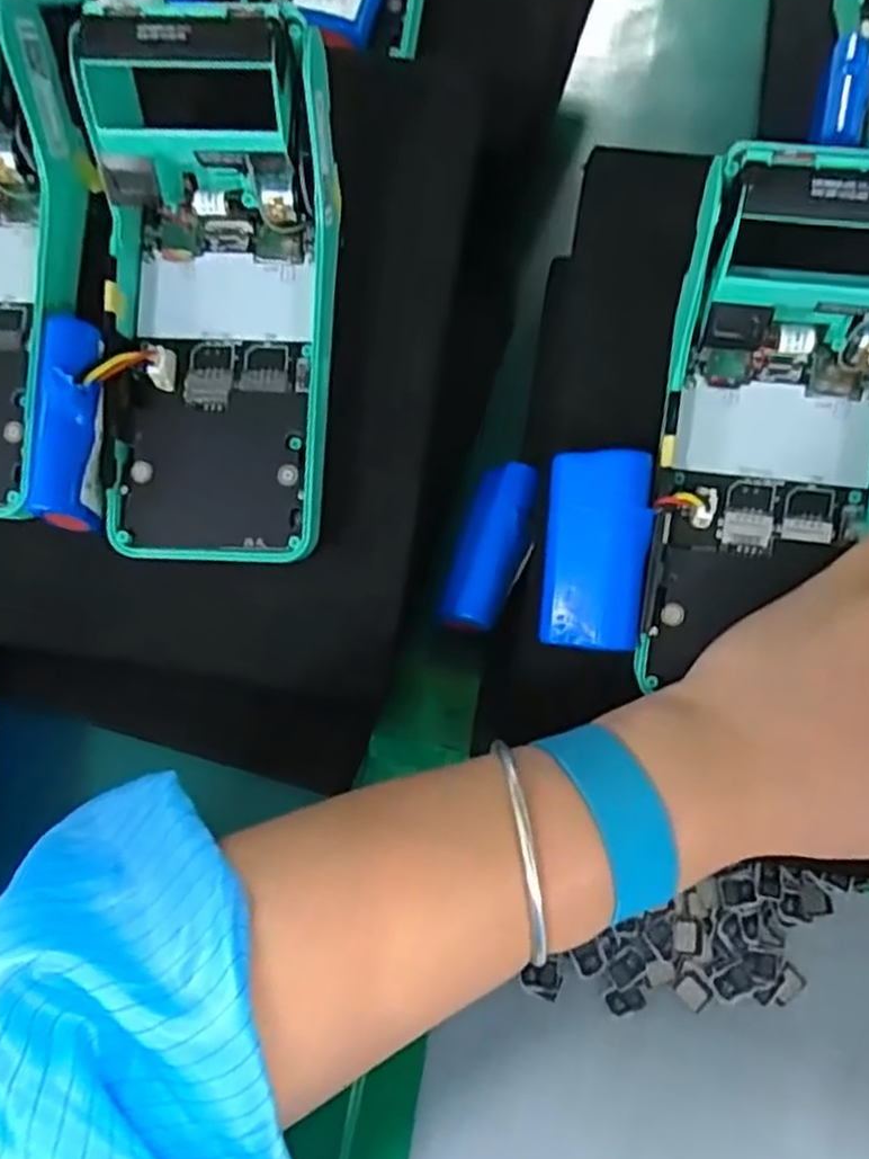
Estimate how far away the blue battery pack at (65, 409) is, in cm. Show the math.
Endpoints: (66, 314), (63, 529)
Real span ≈ 7.5 cm
Span in the image = √((66 - 63)² + (529 - 314)²) = 215 px
Focal length ≈ 780 px
Depth = focal length × real span / span in the image = 780 × 7.5 / 215 = 27.2 cm
